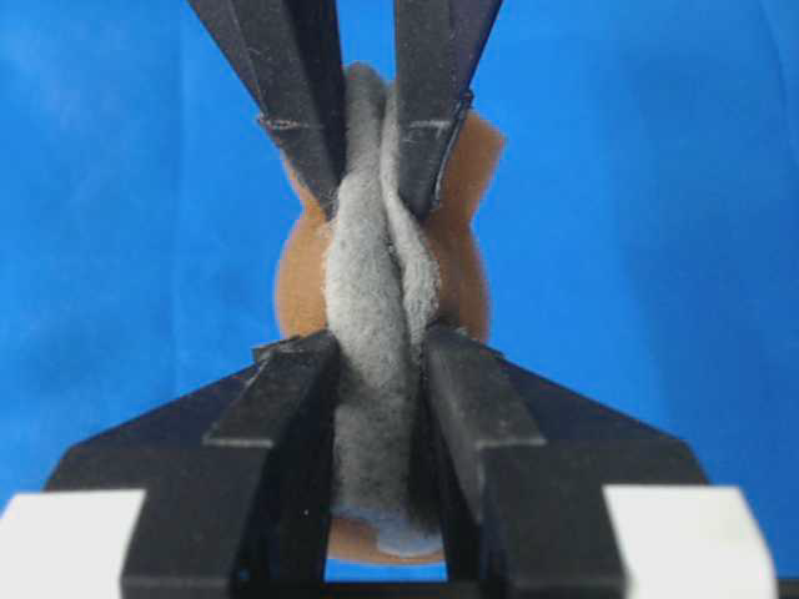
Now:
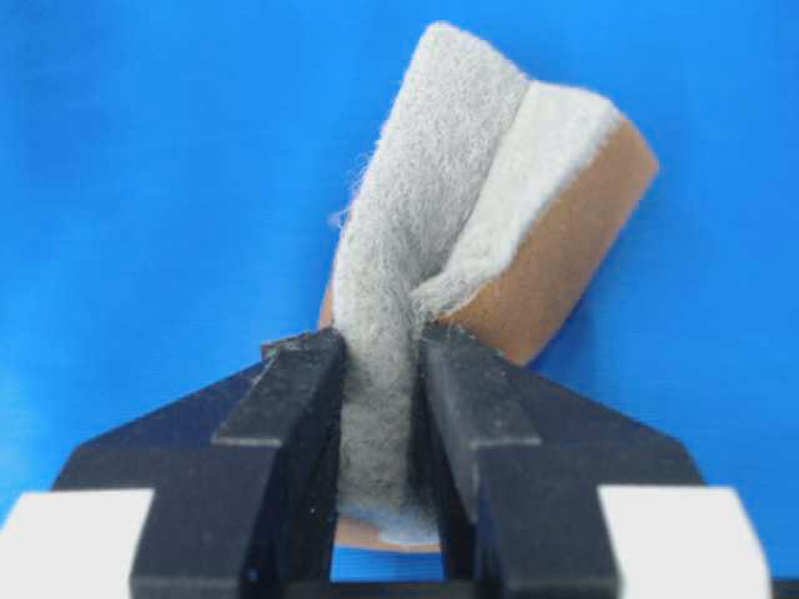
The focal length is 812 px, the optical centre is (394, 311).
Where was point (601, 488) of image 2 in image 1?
on the gripper
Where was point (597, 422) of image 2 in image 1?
on the gripper
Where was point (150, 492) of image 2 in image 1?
on the gripper
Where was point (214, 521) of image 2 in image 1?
on the gripper
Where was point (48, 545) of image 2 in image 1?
on the gripper
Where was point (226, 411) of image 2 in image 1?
on the gripper
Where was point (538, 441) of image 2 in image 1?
on the gripper
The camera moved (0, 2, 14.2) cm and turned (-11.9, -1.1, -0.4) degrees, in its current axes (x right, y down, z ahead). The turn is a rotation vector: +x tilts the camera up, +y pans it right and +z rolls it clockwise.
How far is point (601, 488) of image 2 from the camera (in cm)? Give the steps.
In image 1: it moves with the camera, so can't triangulate
Depth by eye: about 7.7 cm
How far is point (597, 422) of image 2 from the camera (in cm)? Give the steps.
In image 1: it moves with the camera, so can't triangulate
Depth by eye: about 9.2 cm
